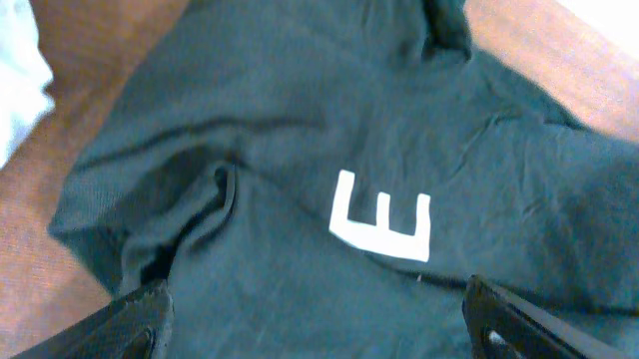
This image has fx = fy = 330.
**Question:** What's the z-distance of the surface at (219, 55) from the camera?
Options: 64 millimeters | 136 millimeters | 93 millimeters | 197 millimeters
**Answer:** 197 millimeters

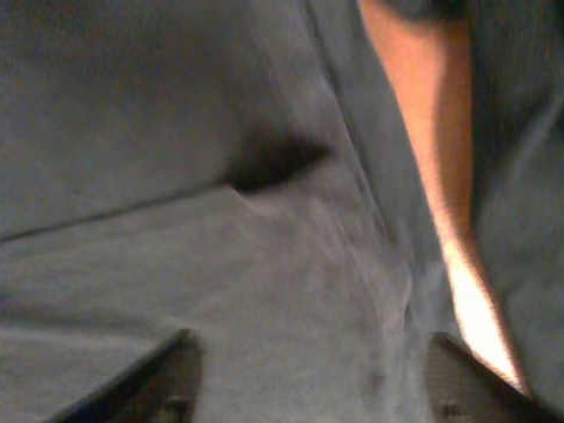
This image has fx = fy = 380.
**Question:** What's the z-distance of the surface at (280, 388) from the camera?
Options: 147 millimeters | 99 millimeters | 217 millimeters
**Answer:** 217 millimeters

